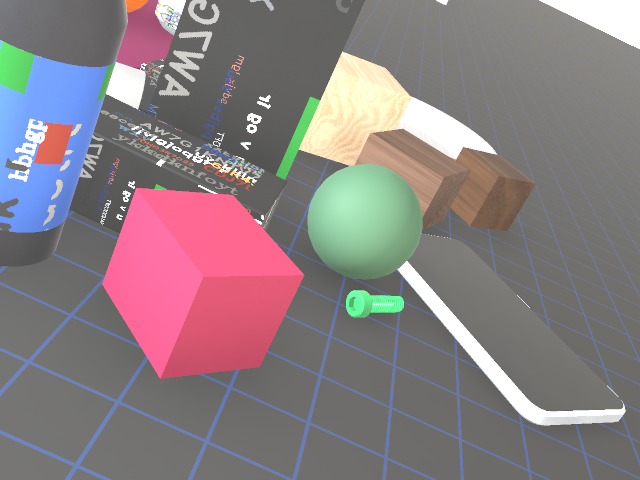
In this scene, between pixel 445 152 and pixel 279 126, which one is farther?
pixel 445 152

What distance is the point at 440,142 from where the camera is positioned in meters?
0.671

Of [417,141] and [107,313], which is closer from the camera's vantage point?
[107,313]

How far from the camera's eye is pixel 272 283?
262mm

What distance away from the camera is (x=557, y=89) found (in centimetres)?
135.7

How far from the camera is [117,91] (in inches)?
15.77

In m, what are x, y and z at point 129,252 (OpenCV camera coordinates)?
(-0.069, 0.005, 0.276)

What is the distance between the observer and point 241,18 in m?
0.337

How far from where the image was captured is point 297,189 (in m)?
0.453

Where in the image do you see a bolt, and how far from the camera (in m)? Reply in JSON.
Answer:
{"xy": [368, 304], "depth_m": 0.344}

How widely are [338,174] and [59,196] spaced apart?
13.8 centimetres

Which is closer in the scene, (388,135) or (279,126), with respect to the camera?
(279,126)

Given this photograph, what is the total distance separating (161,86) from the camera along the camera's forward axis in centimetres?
34.9

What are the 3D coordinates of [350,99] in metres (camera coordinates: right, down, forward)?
(0.020, -0.093, 0.503)

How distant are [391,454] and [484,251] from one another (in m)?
0.245

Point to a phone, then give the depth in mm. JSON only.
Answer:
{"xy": [507, 337], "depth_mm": 380}

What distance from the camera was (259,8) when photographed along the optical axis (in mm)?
336

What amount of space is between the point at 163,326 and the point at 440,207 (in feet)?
0.872

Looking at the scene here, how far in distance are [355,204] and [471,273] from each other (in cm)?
11.4
